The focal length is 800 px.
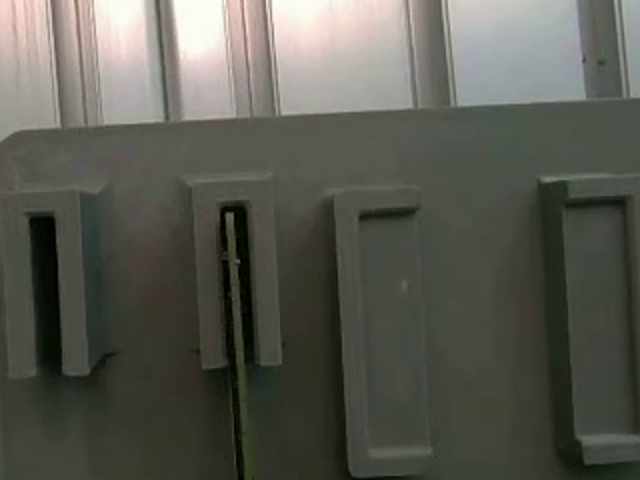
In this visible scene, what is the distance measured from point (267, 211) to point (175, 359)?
0.135 ft

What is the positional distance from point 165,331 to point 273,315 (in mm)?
28

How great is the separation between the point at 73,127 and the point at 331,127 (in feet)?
0.190

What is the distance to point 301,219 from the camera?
16.9cm

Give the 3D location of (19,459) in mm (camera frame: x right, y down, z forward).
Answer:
(-64, 47, 163)

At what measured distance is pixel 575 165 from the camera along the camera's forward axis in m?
0.179

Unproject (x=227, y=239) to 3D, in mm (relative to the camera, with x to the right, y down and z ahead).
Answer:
(-17, 0, 146)

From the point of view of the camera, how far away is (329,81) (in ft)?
0.589

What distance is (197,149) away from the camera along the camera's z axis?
0.548 feet

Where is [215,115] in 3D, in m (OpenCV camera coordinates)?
(-0.024, -0.028, 0.175)

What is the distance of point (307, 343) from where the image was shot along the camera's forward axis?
17.0 centimetres

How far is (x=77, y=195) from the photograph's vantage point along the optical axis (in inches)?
5.64

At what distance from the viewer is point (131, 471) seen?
0.166m

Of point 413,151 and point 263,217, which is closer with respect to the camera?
point 263,217

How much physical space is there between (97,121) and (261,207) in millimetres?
51

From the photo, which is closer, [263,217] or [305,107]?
[263,217]

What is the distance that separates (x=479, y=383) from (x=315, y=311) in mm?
39

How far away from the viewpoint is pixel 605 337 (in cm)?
17.1

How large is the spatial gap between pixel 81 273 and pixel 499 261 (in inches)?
3.47

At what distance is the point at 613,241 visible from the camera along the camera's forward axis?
0.171m
